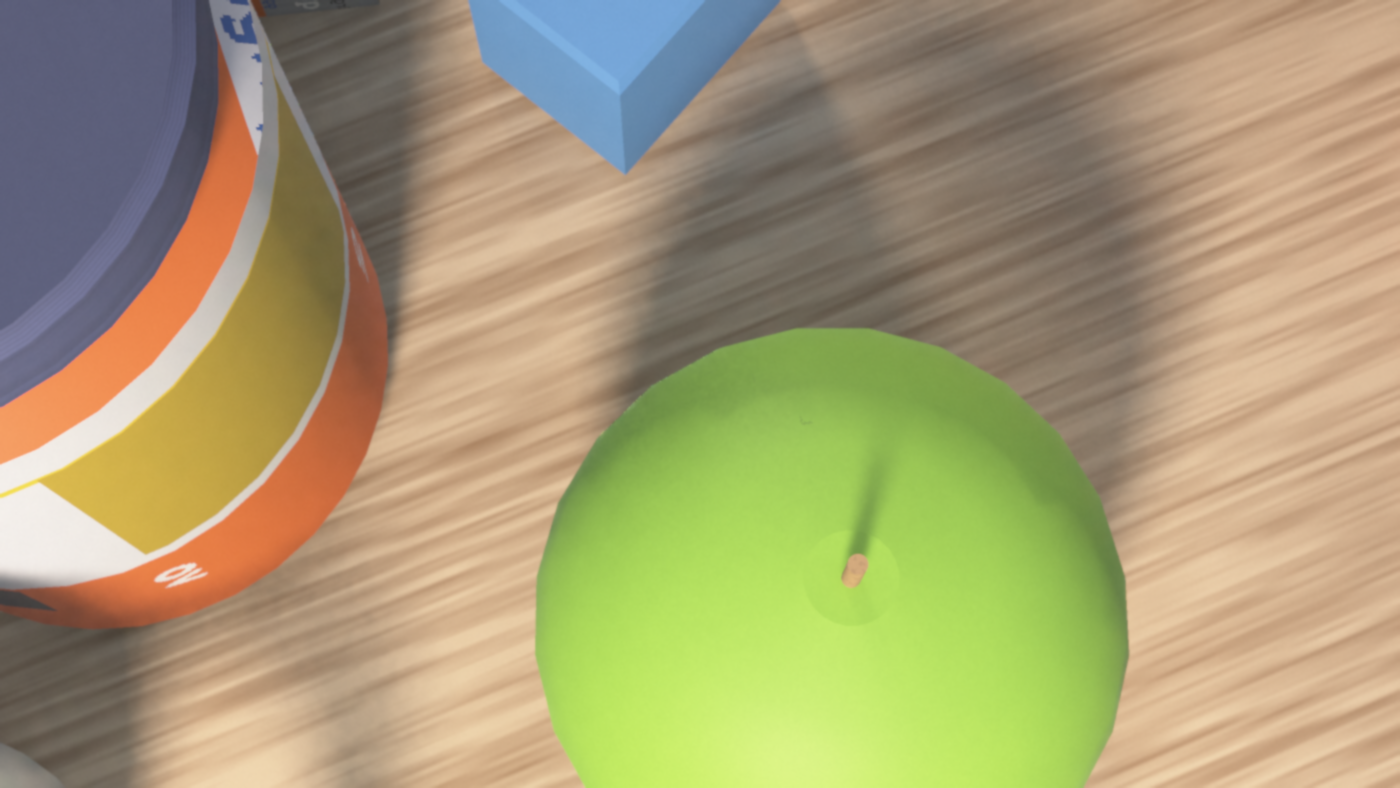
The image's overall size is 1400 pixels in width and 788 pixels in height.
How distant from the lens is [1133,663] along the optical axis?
0.33 metres

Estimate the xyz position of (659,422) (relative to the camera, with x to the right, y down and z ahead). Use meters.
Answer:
(-0.005, 0.004, 0.276)

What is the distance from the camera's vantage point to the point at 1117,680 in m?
0.28

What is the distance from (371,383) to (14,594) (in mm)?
63

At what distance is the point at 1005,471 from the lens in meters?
0.27

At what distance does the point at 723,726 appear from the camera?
0.26m

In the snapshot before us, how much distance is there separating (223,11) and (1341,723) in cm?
20.6

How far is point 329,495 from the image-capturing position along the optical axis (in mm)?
323

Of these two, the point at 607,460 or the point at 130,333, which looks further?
the point at 607,460

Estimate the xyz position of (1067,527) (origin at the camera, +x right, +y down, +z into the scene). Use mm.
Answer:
(48, 17, 270)

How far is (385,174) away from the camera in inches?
13.81

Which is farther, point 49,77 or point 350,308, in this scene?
point 350,308

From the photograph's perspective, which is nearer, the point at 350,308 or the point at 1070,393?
the point at 350,308

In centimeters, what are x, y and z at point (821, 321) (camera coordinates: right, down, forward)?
(2.0, -1.2, 34.5)

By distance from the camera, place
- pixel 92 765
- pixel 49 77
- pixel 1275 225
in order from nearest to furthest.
pixel 49 77
pixel 92 765
pixel 1275 225

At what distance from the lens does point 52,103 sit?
0.21 meters

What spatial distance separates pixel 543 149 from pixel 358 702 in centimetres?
9.7

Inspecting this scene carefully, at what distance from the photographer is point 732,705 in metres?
0.26

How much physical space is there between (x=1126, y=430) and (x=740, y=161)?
7.9 centimetres

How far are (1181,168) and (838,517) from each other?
0.12 meters

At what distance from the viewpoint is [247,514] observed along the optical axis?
0.969ft

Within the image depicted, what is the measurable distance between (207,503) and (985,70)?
0.16 metres

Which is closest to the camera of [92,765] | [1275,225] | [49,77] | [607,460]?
[49,77]
